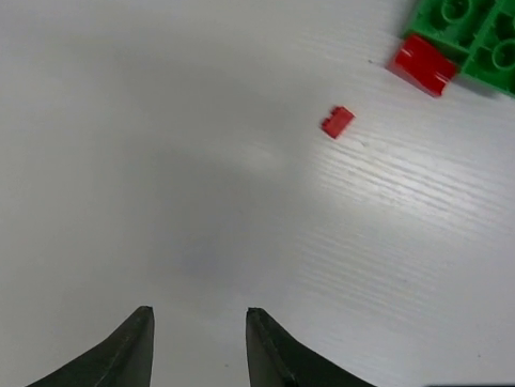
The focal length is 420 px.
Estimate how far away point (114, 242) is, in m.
0.284
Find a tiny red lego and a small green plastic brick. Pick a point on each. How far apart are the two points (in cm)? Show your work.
Tiny red lego: at (340, 118), depth ≈ 23.4 cm
Small green plastic brick: at (487, 32), depth ≈ 20.1 cm
Gap across the image ≈ 6.9 cm
Depth gap = 23.4 - 20.1 = 3.3 cm
Distance = sqrt(gap across the image^2 + depth gap^2) = sqrt(6.9^2 + 3.3^2) = 7.6 cm
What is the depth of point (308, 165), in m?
0.246
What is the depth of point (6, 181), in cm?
28.8
